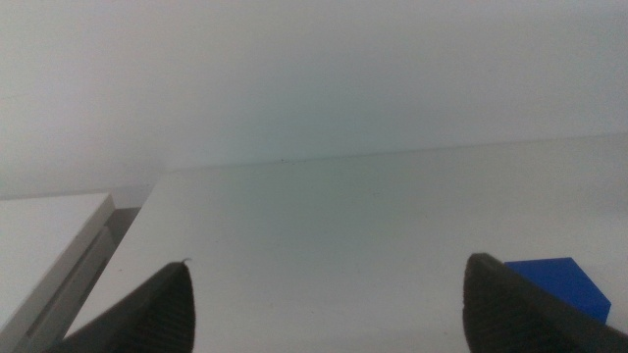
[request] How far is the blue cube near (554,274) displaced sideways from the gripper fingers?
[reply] Right by 16.4 centimetres
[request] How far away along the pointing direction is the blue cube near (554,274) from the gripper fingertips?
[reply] 16.2 centimetres
